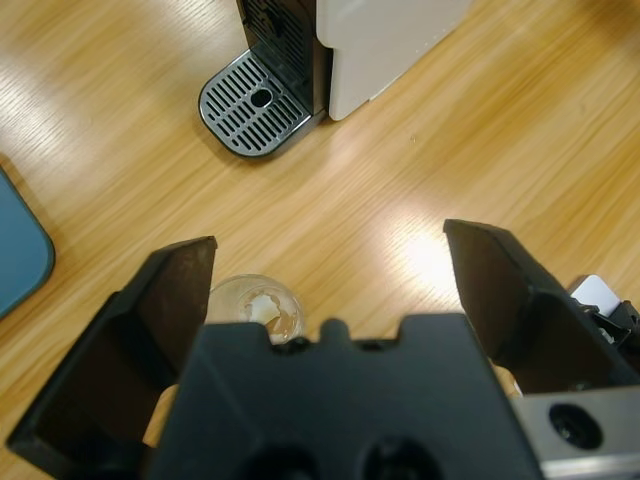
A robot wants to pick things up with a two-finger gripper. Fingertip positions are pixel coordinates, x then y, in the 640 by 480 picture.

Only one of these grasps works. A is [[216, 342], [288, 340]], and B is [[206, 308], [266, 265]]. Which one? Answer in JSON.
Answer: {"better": "B", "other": "misses"}

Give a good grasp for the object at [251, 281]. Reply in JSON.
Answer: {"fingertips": [[226, 265], [242, 302]]}

